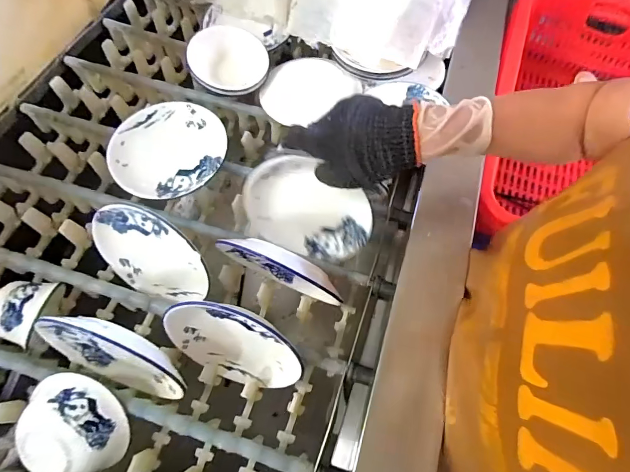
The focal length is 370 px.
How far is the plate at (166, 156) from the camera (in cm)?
50.3
